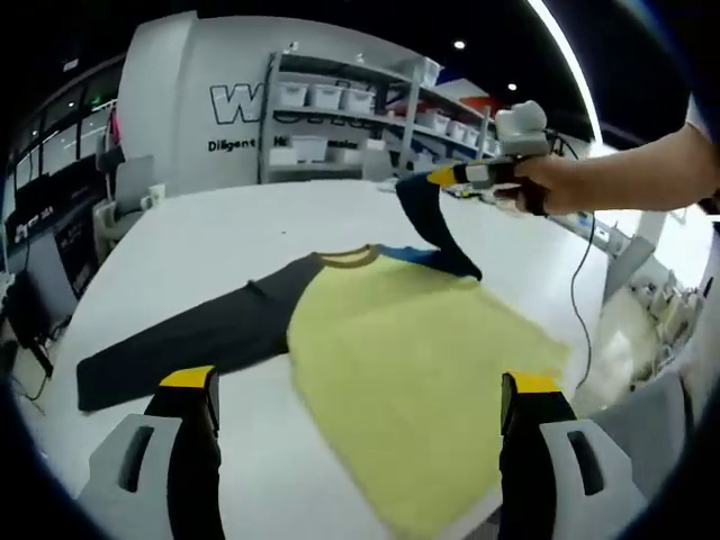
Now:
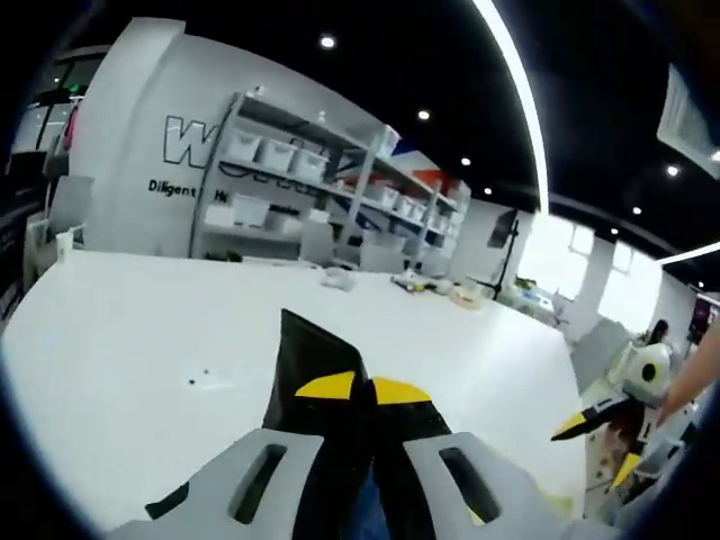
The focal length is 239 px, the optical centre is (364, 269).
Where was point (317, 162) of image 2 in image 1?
[365, 97]
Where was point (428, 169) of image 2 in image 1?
[475, 96]
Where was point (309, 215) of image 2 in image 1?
[367, 145]
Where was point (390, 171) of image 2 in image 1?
[438, 99]
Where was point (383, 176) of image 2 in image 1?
[431, 104]
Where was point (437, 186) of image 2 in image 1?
[486, 111]
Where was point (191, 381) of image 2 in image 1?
[284, 232]
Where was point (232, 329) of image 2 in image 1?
[310, 211]
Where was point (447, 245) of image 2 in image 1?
hidden
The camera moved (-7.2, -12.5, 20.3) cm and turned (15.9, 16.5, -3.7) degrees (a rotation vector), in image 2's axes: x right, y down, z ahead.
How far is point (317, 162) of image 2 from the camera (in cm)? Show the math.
In image 1: (365, 97)
Lens distortion: too large to triangulate
Estimated depth ~ 203.8 cm
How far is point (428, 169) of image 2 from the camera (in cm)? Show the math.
In image 1: (475, 96)
Lens distortion: too large to triangulate
Estimated depth ~ 436.7 cm
